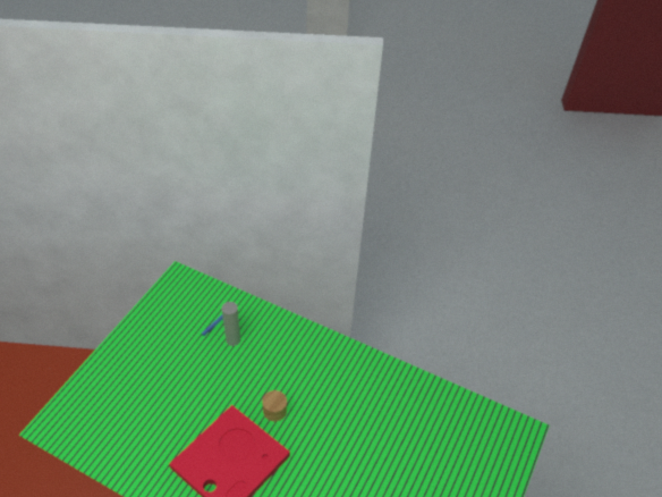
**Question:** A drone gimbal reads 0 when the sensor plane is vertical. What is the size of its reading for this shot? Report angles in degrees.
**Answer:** ~47°

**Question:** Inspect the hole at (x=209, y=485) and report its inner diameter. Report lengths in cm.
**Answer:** ~2 centimetres

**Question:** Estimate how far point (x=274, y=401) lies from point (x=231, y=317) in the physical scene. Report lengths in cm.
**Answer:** ~14 centimetres

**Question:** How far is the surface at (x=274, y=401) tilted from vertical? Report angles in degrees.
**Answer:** ~90°

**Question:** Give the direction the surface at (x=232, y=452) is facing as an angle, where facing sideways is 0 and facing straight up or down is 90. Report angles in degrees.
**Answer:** ~90°

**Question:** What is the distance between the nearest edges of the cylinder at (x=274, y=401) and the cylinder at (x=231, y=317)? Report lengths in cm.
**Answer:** ~11 centimetres

